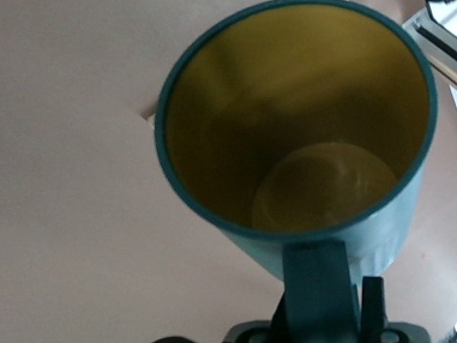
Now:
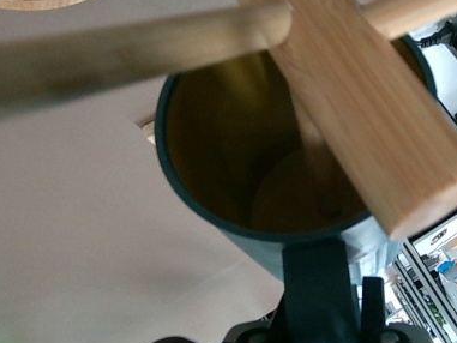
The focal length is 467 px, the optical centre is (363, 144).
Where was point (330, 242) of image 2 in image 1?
moved
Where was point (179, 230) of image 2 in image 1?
[236, 264]
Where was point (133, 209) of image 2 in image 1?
[173, 231]
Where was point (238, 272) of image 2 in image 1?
hidden
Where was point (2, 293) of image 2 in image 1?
[62, 339]
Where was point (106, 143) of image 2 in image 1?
[115, 140]
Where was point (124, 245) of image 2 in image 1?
[178, 281]
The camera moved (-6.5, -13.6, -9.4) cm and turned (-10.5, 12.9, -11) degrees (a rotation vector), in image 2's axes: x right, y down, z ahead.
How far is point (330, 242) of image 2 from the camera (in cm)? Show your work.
In image 1: it moved, so can't triangulate
Depth: about 12.0 cm
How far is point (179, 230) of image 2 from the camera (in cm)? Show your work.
In image 1: (236, 264)
Lens distortion: small
With the camera's turn undone = (236, 264) rotated by (10.5, -12.9, 11) degrees = (105, 145)
Shift in y = 145 - 230 = -85 px
Pixels from centre = 145 - 144 = 1 px
Depth = (focal length * move down - pixels from centre * move ahead) / shift = (467 * (-13.6) - 1 * (-9.4)) / (-85) = (-6351.2 - (-9.4)) / (-85) = -6341.8 / (-85) = 74.6 cm
